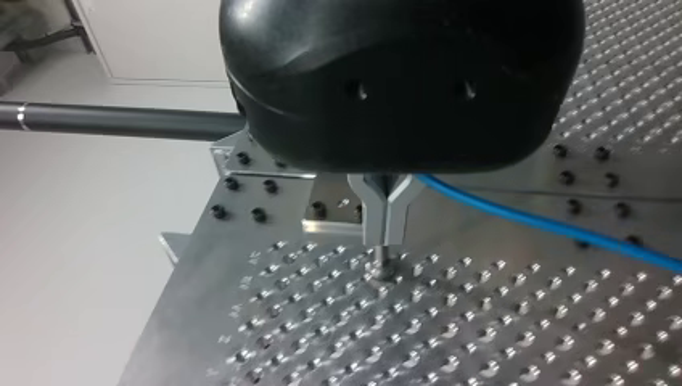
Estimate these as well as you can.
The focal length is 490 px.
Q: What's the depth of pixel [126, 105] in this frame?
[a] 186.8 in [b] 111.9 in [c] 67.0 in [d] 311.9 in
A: c
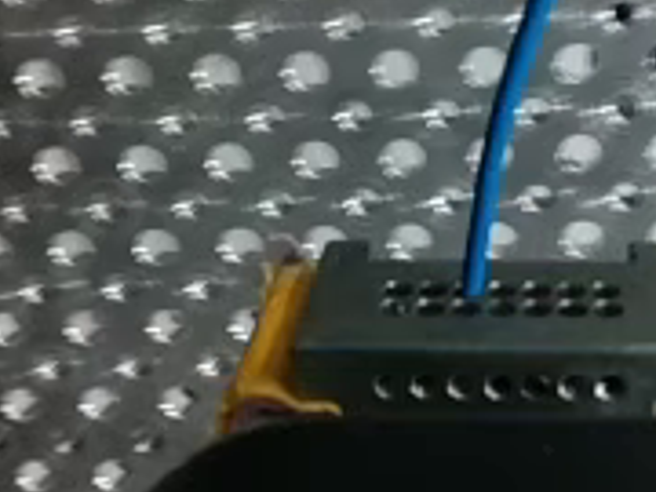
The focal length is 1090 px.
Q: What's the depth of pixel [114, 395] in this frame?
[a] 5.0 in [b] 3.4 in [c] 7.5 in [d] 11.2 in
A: d
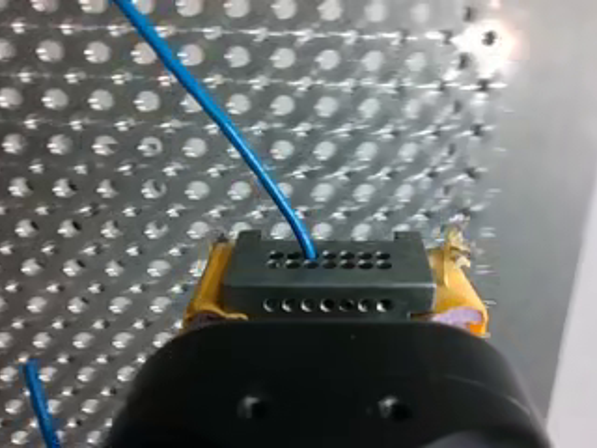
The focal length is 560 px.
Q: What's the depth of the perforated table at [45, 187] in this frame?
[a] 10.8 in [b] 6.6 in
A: a
